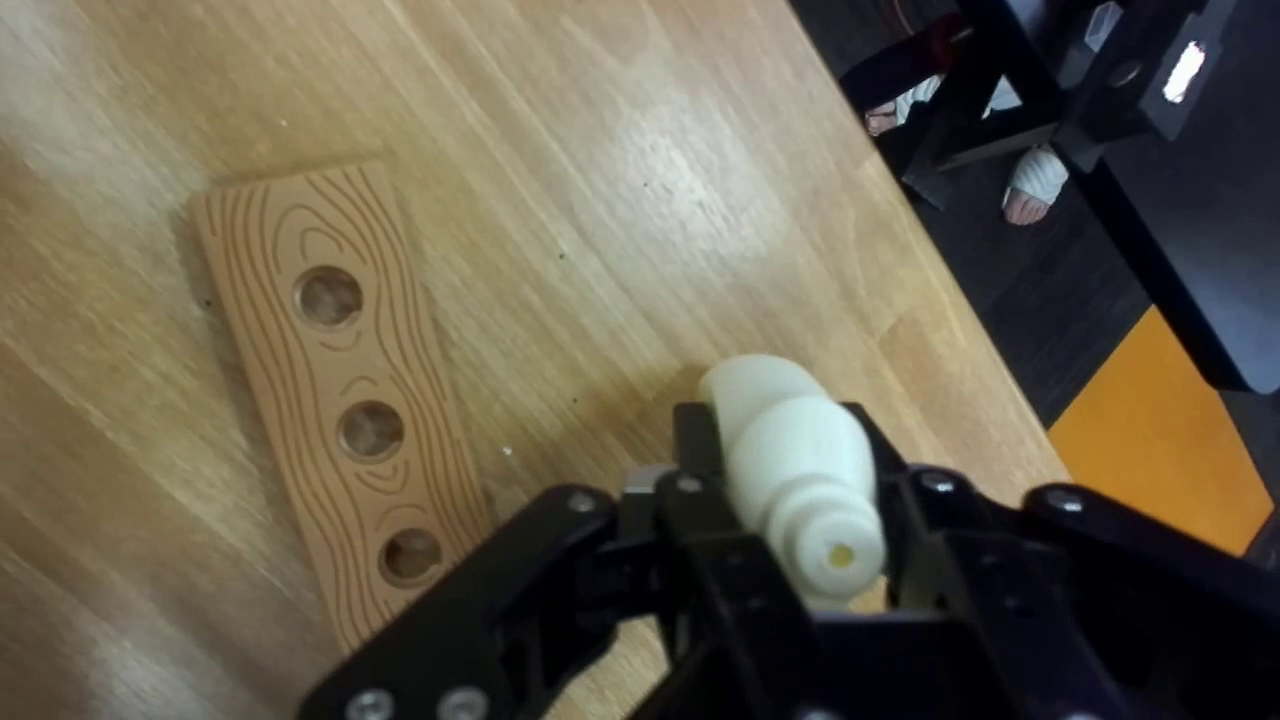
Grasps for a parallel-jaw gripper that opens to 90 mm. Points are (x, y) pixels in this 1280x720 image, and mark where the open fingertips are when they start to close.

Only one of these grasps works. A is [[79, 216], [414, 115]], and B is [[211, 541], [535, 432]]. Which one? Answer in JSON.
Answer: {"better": "B", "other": "slips"}

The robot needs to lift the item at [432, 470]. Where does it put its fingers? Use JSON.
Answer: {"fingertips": [[210, 444], [490, 360]]}

